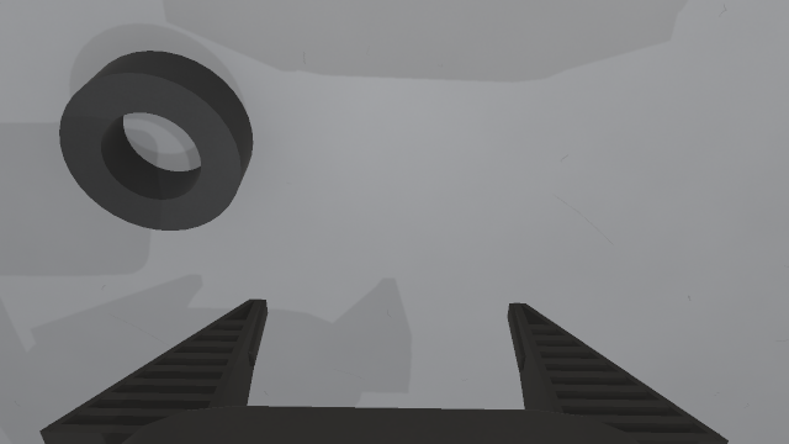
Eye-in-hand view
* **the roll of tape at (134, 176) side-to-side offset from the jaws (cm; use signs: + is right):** -8.8
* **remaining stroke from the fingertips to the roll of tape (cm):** 6.8
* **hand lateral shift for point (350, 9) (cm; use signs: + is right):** -1.2
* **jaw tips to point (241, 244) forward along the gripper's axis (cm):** 8.0
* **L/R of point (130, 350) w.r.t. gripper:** left
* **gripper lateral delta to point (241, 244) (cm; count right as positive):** -5.9
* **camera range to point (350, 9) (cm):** 19.6
